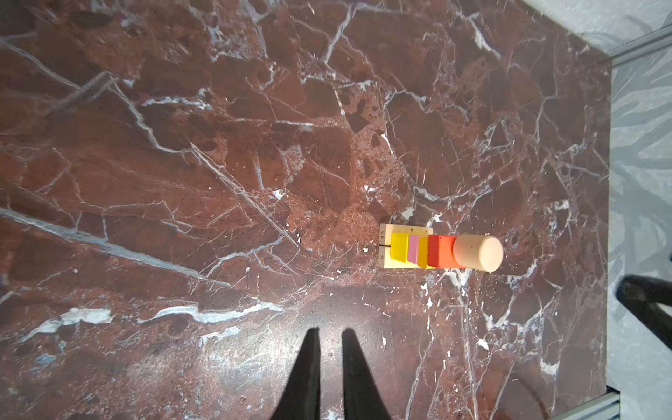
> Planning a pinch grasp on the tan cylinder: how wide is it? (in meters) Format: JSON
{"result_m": 0.028}
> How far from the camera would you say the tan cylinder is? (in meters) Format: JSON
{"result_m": 0.205}
